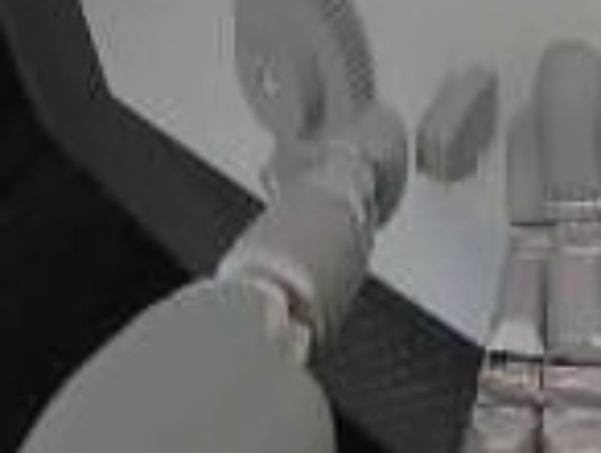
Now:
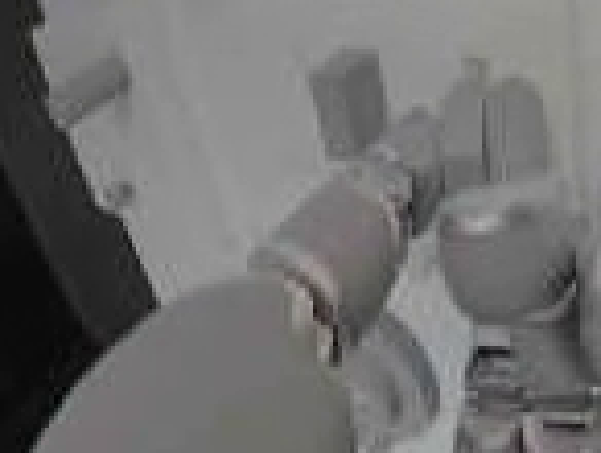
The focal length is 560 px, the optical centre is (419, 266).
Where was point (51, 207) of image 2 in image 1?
out of view
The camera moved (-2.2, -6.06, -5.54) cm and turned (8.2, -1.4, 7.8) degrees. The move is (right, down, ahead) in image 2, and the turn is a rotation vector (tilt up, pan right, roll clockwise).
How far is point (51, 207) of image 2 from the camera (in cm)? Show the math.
In image 1: out of view, so can't triangulate
Depth by eye ≈ 49.8 cm
